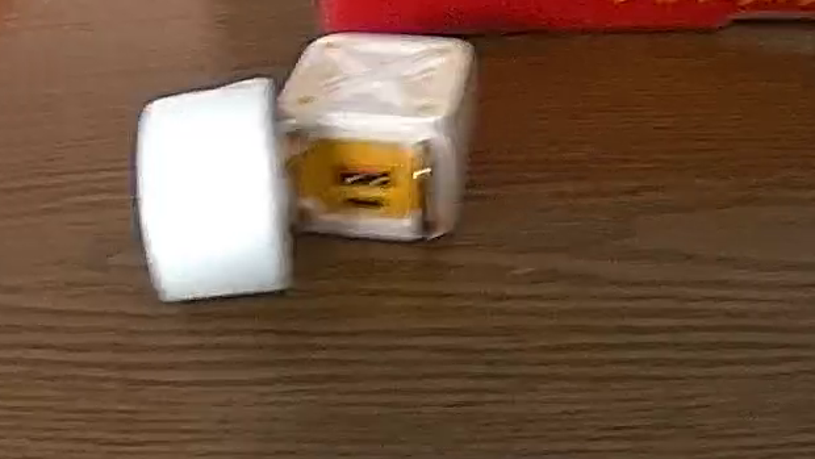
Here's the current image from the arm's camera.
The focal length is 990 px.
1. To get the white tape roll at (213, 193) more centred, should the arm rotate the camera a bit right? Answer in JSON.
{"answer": "no"}
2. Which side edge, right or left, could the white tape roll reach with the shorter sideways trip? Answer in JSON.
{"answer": "left"}
